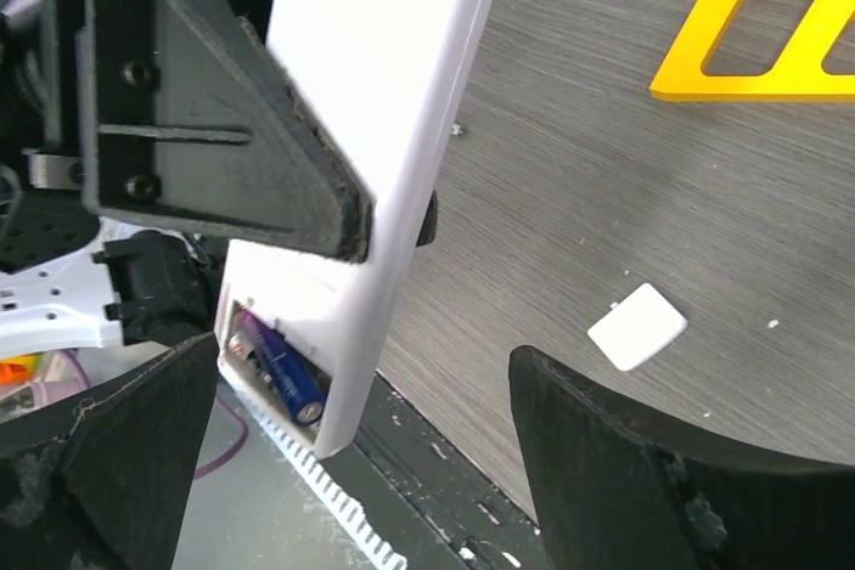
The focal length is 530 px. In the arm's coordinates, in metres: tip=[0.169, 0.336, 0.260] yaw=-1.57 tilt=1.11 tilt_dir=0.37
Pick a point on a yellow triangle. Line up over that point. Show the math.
Yellow triangle: at (796, 82)
Going straight down, the gripper lands at: (360, 352)
Gap right in the picture: about 0.117 m
Gap up in the picture: about 0.143 m
Picture right, in the arm's axes = (cos(yaw), sin(yaw)) = (cos(-1.57), sin(-1.57)) = (0.001, -1.000)
Picture up, in the arm's axes = (-sin(yaw), cos(yaw)) = (1.000, 0.001)
Move = gap right * picture right + gap up * picture up = 0.117 * (0.001, -1.000) + 0.143 * (1.000, 0.001) = (0.143, -0.117) m
Goal = tip + move = (0.169, 0.336) + (0.143, -0.117) = (0.312, 0.219) m
Length of the move = sqrt(0.143^2 + (-0.117)^2) = 0.185 m
Lined up already (within 0.02 m)? 0.185 >= 0.02, so no
